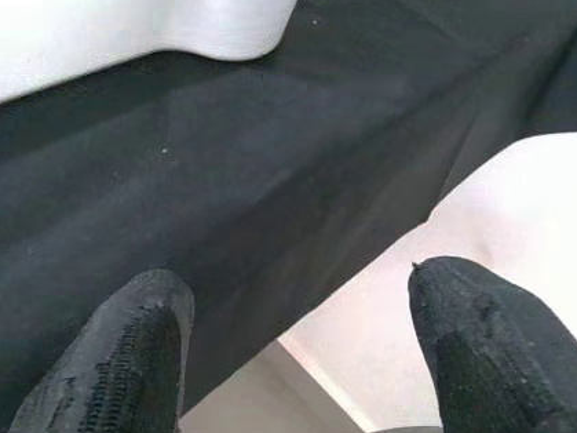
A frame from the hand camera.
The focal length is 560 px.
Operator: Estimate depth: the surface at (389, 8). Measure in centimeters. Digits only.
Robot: 32.7
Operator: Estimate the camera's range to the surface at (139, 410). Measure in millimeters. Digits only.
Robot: 67
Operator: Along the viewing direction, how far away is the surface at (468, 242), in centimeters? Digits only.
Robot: 62.3
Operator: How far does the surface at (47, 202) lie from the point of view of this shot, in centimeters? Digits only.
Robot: 18.4
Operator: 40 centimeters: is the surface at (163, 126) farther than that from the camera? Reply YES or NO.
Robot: NO
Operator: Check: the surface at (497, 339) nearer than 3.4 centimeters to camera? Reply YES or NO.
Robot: NO
